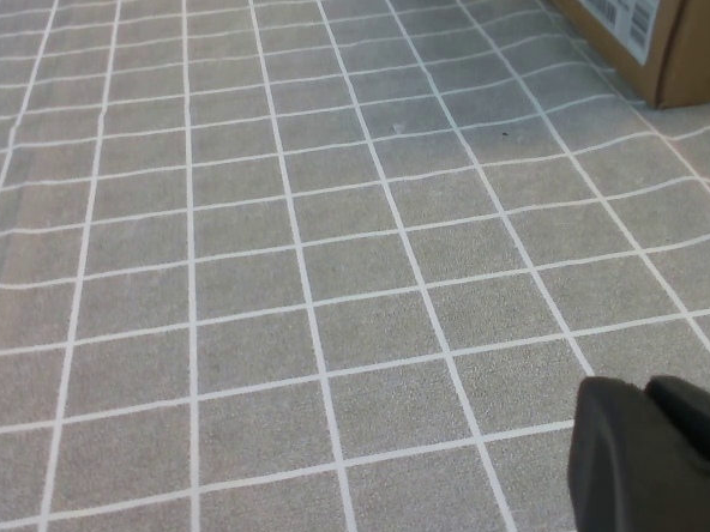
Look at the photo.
Q: Check whether the distance from the camera to point (164,192) is below 30 inches. Reply YES or NO.
A: YES
Q: Check whether the distance from the camera to point (196,396) is below 20 inches. Reply YES or NO.
A: YES
Q: Check whether the distance from the camera to point (115,97) is below 25 inches. Reply YES or NO.
A: YES
